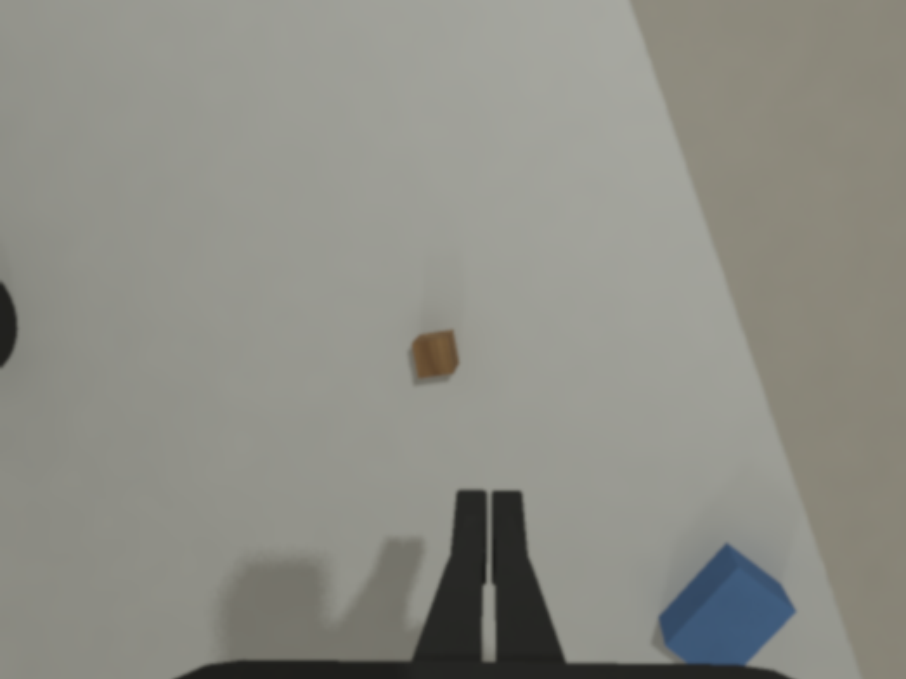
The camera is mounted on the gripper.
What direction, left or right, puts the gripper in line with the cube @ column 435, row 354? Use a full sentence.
In this image, the cube @ column 435, row 354 sits on the gripper's left.
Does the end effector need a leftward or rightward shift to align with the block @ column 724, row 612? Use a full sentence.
Compared with the jaws, the block @ column 724, row 612 is off to the right.
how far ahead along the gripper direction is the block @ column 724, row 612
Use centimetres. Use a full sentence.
The approach depth from the fingertips to the block @ column 724, row 612 is about 15.9 cm.
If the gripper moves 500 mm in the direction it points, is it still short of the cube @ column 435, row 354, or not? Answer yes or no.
no
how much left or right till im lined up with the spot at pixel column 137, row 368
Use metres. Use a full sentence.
The lateral offset of the spot at pixel column 137, row 368 from the gripper fingertips is 0.238 m left.
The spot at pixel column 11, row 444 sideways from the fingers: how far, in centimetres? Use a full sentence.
For the fingers to line up with the spot at pixel column 11, row 444, the hand should shift 33.8 cm left.
